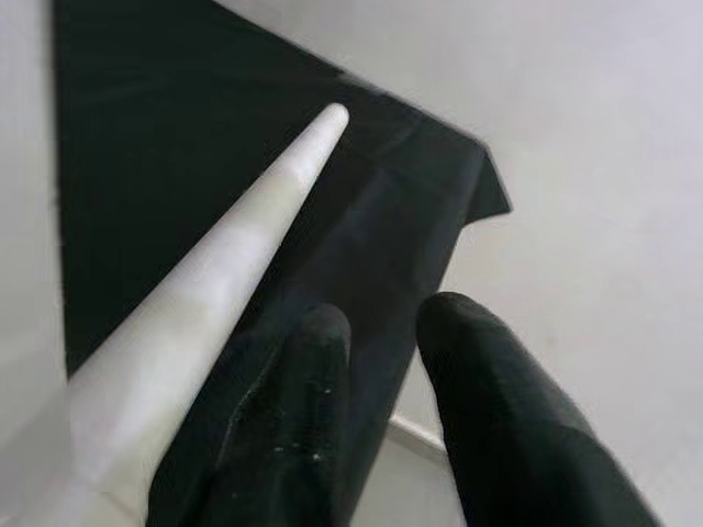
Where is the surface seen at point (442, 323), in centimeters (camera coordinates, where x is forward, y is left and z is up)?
(8.6, -1.7, -1.2)

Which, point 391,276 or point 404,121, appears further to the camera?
point 404,121

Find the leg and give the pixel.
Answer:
(220, 276)

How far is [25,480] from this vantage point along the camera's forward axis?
0.362 feet

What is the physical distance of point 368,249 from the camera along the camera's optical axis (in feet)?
1.010

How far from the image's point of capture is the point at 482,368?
0.069 meters

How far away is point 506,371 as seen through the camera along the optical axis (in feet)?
0.220

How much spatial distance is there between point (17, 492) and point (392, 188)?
0.325 metres

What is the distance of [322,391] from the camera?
66 millimetres

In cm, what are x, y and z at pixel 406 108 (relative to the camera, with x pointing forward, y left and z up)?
(56.0, -6.4, 19.4)

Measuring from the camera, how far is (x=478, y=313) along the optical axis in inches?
3.32

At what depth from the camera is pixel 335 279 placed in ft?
0.890

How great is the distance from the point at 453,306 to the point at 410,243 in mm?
247

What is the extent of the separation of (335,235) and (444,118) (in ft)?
1.180

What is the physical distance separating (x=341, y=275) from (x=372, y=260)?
3.2cm

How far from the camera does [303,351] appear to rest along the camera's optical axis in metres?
0.074
